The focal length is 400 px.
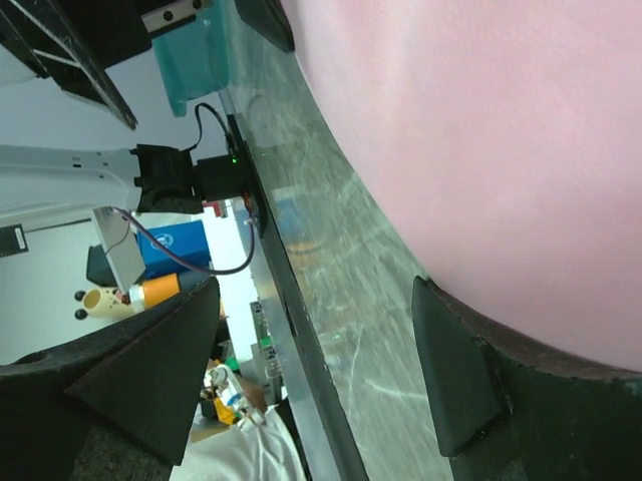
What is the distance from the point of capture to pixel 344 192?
0.207m

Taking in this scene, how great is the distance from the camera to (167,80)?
512 mm

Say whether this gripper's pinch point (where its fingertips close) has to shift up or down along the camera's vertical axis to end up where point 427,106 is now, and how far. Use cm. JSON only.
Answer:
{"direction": "up", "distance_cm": 5.8}

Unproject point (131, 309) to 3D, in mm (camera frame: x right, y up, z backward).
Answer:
(-1385, -498, -2759)

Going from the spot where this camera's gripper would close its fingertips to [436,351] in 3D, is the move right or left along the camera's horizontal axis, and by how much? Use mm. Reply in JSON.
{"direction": "right", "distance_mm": 37}

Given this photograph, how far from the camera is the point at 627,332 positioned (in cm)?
7.4

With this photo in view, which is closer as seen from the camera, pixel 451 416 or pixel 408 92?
pixel 451 416

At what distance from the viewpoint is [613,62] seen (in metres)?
0.065

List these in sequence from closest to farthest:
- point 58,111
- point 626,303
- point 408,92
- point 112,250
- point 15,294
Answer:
point 626,303, point 408,92, point 58,111, point 112,250, point 15,294

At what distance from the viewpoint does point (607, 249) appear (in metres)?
0.074

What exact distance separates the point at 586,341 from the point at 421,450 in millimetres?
133

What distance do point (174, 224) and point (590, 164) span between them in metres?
3.117

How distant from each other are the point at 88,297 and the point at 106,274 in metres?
0.188

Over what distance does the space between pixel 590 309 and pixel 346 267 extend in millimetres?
159

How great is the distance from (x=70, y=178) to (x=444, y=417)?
1.567ft

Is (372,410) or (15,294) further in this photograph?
(15,294)

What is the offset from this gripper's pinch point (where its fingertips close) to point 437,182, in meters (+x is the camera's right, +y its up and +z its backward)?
(0.040, 0.036, 0.026)

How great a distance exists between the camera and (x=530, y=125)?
8.5 centimetres

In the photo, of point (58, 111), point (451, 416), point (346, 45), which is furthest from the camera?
point (58, 111)

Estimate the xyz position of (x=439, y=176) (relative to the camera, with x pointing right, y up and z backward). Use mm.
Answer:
(34, 19, -122)

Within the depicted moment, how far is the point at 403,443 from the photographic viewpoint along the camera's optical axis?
0.695 feet

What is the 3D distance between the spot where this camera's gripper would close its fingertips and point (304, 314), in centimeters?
26.5

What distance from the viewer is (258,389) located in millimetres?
1135

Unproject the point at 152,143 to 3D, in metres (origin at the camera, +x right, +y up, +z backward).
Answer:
(-0.361, 0.195, -0.806)

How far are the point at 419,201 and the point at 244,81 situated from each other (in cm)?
36.0

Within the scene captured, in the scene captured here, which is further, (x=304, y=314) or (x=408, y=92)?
(x=304, y=314)

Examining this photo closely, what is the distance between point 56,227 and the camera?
3.207 meters
